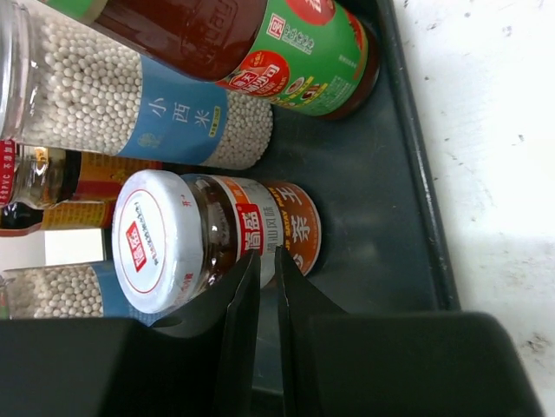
Input: Looking at this photo, what's the depth of the spot at pixel (35,118)? Round it.
Output: 14 cm.
Input: Tell me the distance from the viewpoint to the spot at pixel (132,218). Round it.
Output: 15 cm.
Input: Measure the straight-line distance from the spot at pixel (341,209) to the spot at pixel (35,118). Round it.
Output: 15 cm.
Input: Estimate depth: the spot at pixel (195,29). Round it.
Output: 11 cm.
Input: Work out how far the spot at pixel (272,244) is from the camera's viewpoint. Round it.
Output: 16 cm.
Input: Is the spot at pixel (466,125) farther from the camera than the spot at pixel (212,164), or is it the other way around?
Output: The spot at pixel (212,164).
Input: i need the depth for the spot at pixel (341,209)
Round it.
Output: 19 cm.
